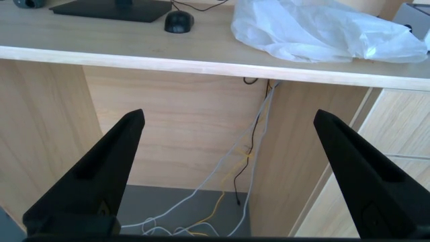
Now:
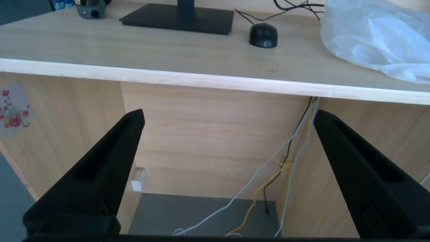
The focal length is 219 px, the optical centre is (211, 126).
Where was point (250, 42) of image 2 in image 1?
[164, 28]
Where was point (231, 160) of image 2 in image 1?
[199, 151]
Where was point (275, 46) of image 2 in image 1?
[187, 31]
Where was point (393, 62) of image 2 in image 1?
[276, 42]
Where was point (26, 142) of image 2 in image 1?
out of view
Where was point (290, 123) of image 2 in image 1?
[251, 114]
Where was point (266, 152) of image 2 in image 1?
[232, 143]
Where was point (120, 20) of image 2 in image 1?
[50, 9]
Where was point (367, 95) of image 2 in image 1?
[239, 71]
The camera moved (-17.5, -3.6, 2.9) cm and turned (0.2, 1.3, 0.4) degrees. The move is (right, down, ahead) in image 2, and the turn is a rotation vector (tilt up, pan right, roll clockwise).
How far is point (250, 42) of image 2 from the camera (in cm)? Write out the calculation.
Same point in image 1: (164, 28)
Lens distortion: small
Corrected for the turn = (164, 28) rotated by (-0.2, -1.3, -0.4) degrees = (158, 29)
Shift in x = 158 − 250 = -92 px
Pixels from centre = 158 − 211 = -53 px
Depth = (focal length × move right − pixels from centre × move ahead) ÷ shift = (219 × (-17.5) − (-53) × 2.9) ÷ (-92) = (-3832.5 − (-153.7)) ÷ (-92) = -3678.8 ÷ (-92) = 40.0 cm
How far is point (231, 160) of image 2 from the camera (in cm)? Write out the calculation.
Same point in image 1: (199, 151)
Lens distortion: small
Corrected for the turn = (199, 151) rotated by (-0.2, -1.3, -0.4) degrees = (194, 152)
Shift in x = 194 − 231 = -37 px
Pixels from centre = 194 − 211 = -17 px
Depth = (focal length × move right − pixels from centre × move ahead) ÷ shift = (219 × (-17.5) − (-17) × 2.9) ÷ (-37) = (-3832.5 − (-49.3)) ÷ (-37) = -3783.2 ÷ (-37) = 102.2 cm
